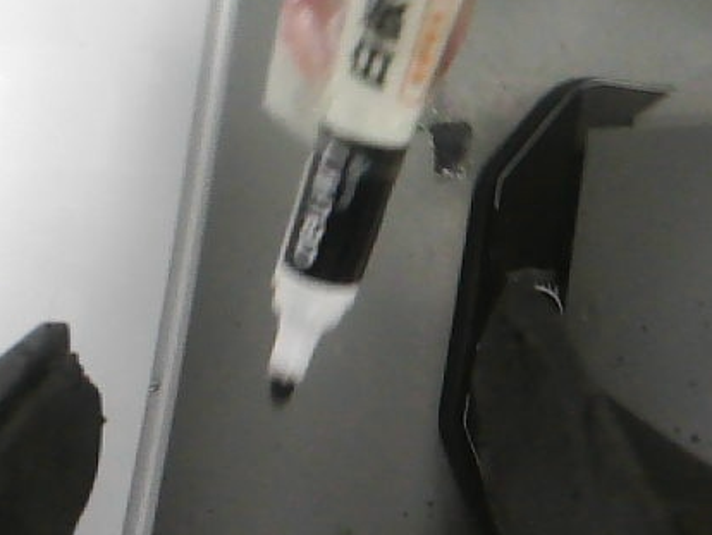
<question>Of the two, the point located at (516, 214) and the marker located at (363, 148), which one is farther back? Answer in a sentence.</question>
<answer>It would be the point located at (516, 214).</answer>
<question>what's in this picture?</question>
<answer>an uncapped marker with a black tip is held over a grey surface, with dark gripper fingers at the sides and a bright white area on the left.</answer>
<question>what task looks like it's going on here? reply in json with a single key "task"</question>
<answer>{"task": "handling an uncapped marker between the gripper fingers"}</answer>
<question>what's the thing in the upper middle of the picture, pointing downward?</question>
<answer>an uncapped marker</answer>
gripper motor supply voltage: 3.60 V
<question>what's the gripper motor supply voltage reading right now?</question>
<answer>the gripper motor supply voltage reads 3.60 V.</answer>
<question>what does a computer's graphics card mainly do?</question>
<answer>it mainly renders the images and video that get shown on the screen.</answer>
